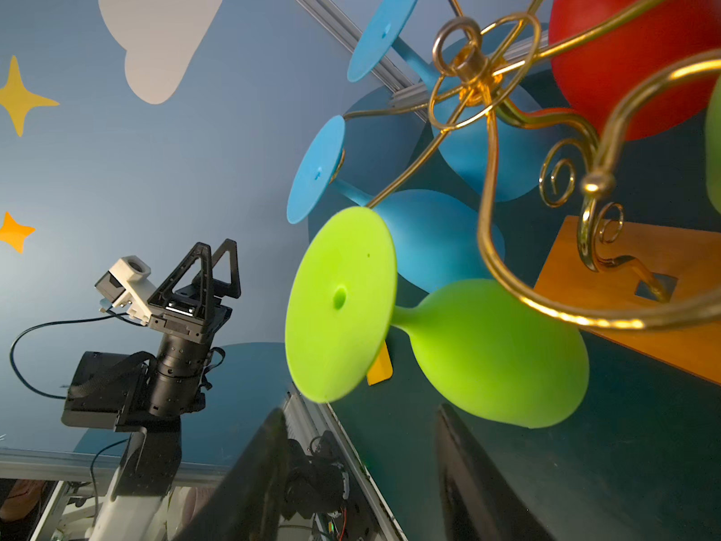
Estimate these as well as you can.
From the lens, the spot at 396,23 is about 19.3 centimetres away.
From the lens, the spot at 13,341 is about 56.2 centimetres away.
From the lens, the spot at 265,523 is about 8.2 centimetres away.
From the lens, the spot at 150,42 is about 54.1 centimetres away.
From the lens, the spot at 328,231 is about 15.2 centimetres away.
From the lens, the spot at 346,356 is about 11.2 centimetres away.
